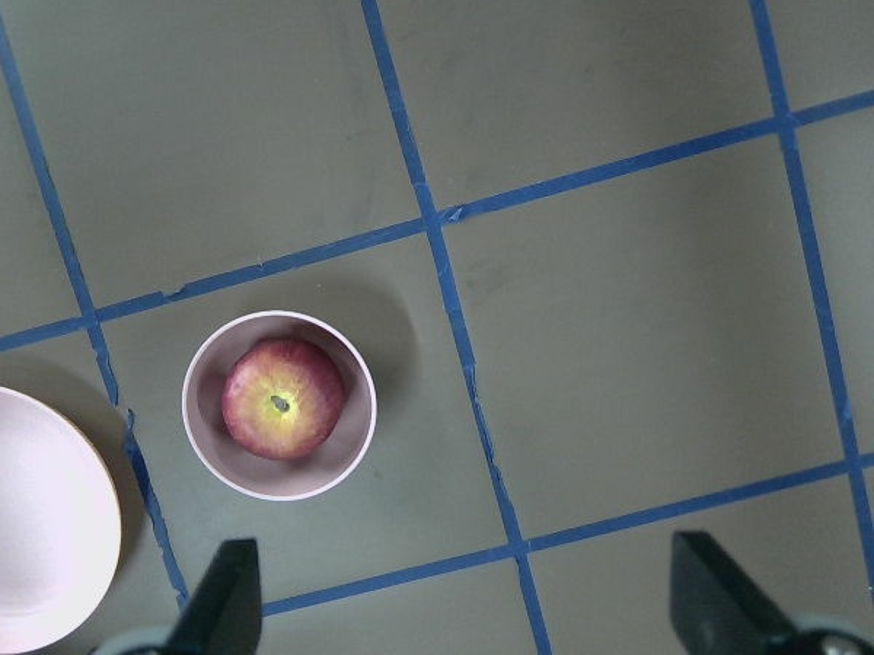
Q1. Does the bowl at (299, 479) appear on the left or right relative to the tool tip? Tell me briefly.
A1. Confirmed: left.

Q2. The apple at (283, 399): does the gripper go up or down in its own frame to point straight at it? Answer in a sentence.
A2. Move the gripper down.

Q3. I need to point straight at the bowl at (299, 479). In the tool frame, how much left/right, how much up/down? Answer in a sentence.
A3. Shift 3.4 inches to the left and 3.2 inches down.

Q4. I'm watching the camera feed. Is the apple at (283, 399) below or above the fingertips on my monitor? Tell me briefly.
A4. In the picture, the apple at (283, 399) is above the fingertips.

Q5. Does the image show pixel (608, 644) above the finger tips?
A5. No.

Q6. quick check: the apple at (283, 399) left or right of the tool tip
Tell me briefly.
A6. The apple at (283, 399)? left.

